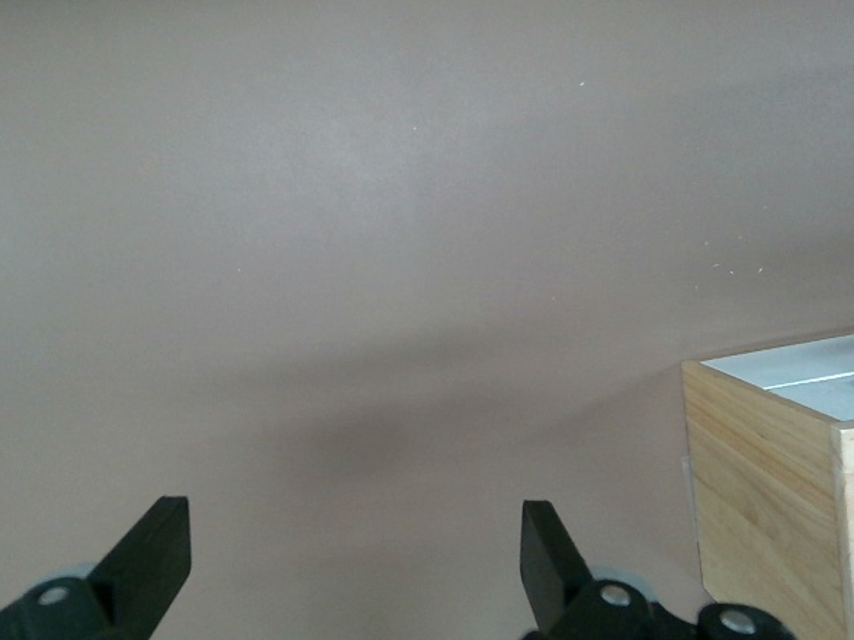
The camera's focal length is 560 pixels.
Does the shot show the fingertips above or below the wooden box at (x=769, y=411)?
In the shot, the fingertips are below the wooden box at (x=769, y=411).
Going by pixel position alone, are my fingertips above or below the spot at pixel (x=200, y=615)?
In the photo, the fingertips are above the spot at pixel (x=200, y=615).
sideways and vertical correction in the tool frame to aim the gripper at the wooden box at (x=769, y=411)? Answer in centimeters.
Go 31.8 centimeters to the right and 5.7 centimeters down.
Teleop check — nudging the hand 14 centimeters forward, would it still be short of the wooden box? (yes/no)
yes
